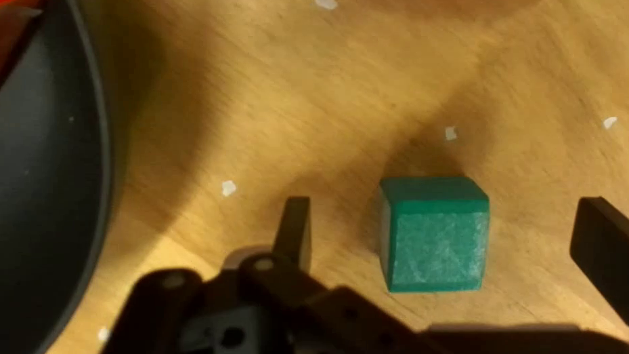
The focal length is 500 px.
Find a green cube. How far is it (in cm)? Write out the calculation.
Location: (435, 206)
Edges: (434, 177), (434, 291)
Span in pixels = 291 − 177 = 114 px
True span ≈ 3.9 cm
Distance = focal length × true span / span in pixels = 500 × 3.9 / 114 = 17.1 cm
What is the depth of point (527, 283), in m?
0.200
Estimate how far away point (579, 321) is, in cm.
20.9
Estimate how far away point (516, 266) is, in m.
0.197
